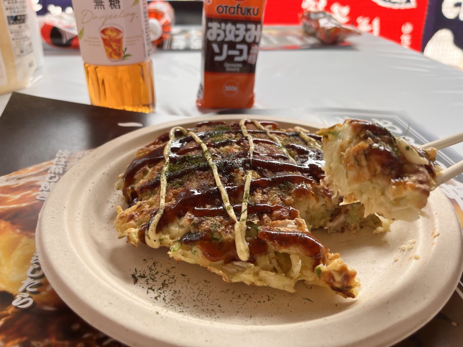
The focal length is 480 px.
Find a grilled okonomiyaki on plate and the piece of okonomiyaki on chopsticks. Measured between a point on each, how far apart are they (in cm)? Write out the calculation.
Grilled okonomiyaki on plate: pixel (241, 204), depth ≈ 28.5 cm
Piece of okonomiyaki on chopsticks: pixel (378, 169), depth ≈ 25.5 cm
Offset across the image ≈ 7.5 cm
Depth offset = 28.5 − 25.5 = 3.0 cm
Total distance = √(offset across the image² + depth offset²) = √(7.5² + 3.0²) = 8.1 cm
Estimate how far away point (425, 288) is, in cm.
25.0
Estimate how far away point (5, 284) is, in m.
0.27
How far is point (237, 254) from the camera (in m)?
0.27
